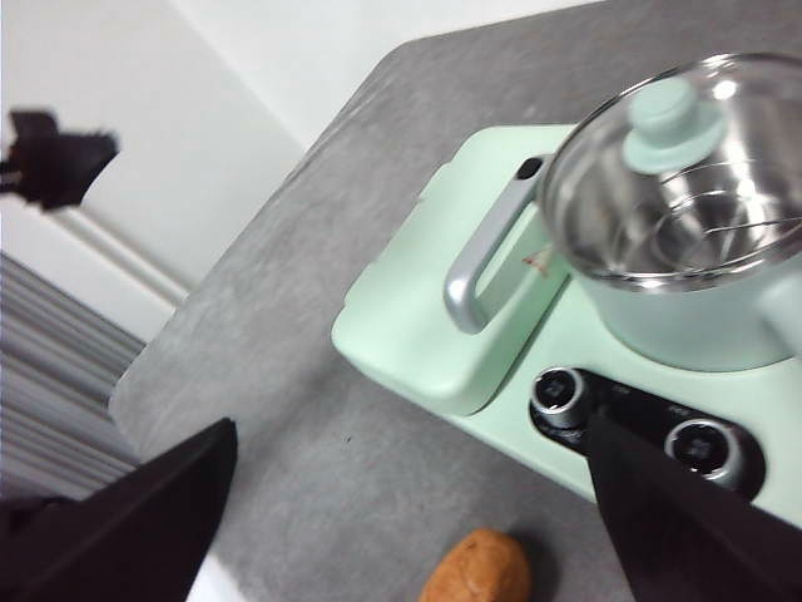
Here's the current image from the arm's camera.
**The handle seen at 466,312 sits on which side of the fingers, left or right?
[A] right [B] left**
A

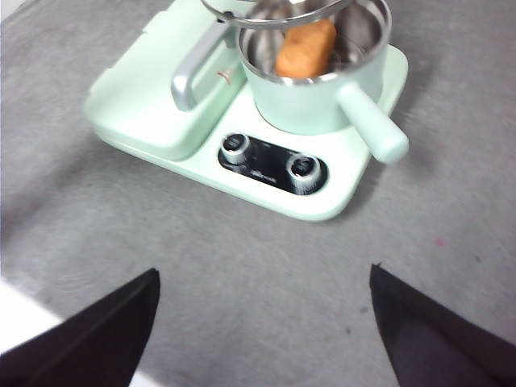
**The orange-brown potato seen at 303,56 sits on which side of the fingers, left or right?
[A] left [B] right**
B

